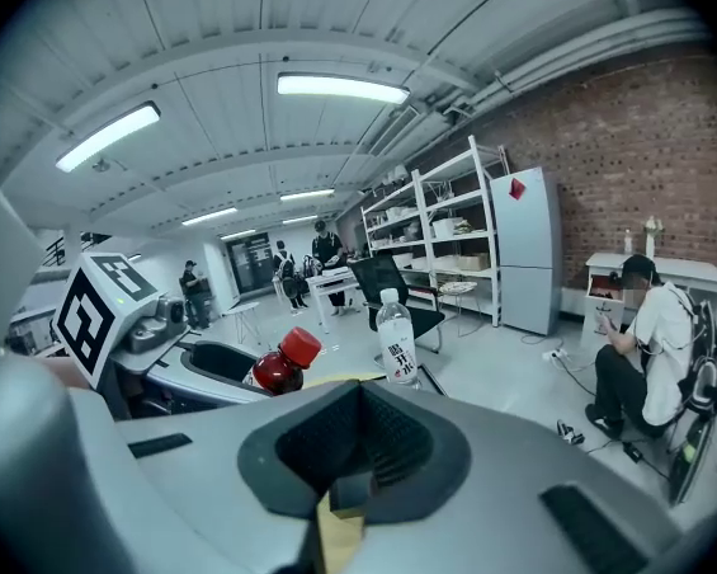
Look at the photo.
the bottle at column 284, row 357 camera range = 0.5 feet
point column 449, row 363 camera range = 5.0 feet
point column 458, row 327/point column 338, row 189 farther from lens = point column 338, row 189
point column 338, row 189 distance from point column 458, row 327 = 14.8 feet
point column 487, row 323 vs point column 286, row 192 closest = point column 487, row 323
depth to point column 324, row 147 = 9.0 feet
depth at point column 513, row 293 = 5.2 feet
